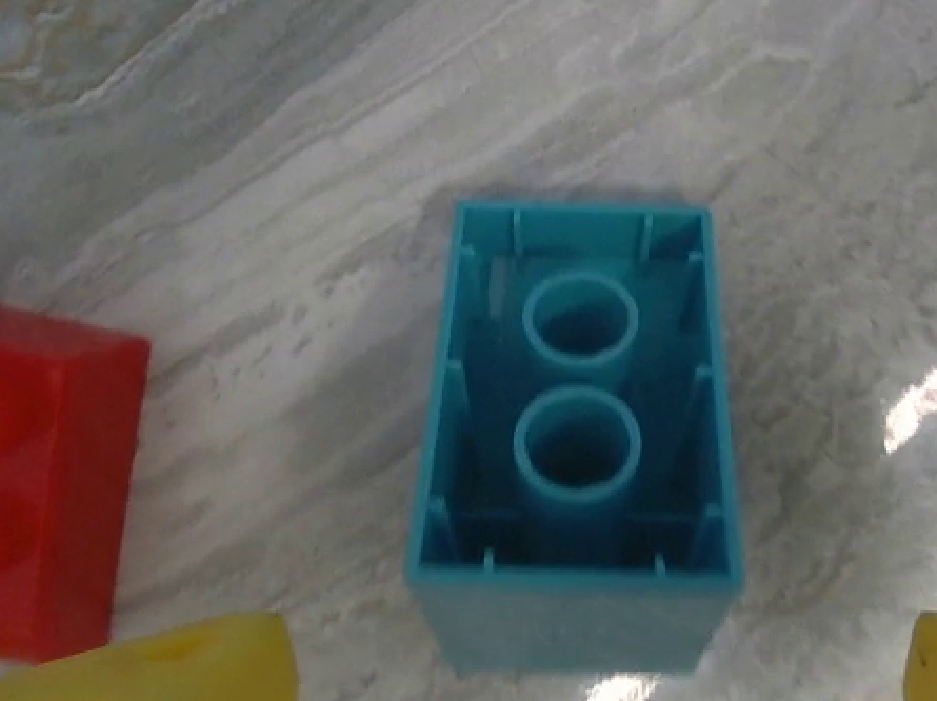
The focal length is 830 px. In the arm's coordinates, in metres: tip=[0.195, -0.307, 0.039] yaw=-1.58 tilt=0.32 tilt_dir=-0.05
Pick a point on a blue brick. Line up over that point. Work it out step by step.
Blue brick: pixel (573, 542)
Where the gripper would land: (598, 658)
Error right in the image: about -0.002 m
Error up in the image: about 0.013 m
Image right, in the arm's axes = (cos(yaw), sin(yaw)) = (cos(-1.58), sin(-1.58)) = (-0.009, -1.000)
Image up, in the arm's axes = (-sin(yaw), cos(yaw)) = (1.000, -0.009)
Move = error right * image right + error up * image up = -0.002 * (-0.009, -1.000) + 0.013 * (1.000, -0.009) = (0.013, 0.002) m
Target = tip + move = (0.195, -0.307) + (0.013, 0.002) = (0.208, -0.305) m
Length of the move = sqrt(0.013^2 + 0.002^2) = 0.013 m
Lined up before the move (within 0.02 m)? 0.013 < 0.02, so yes
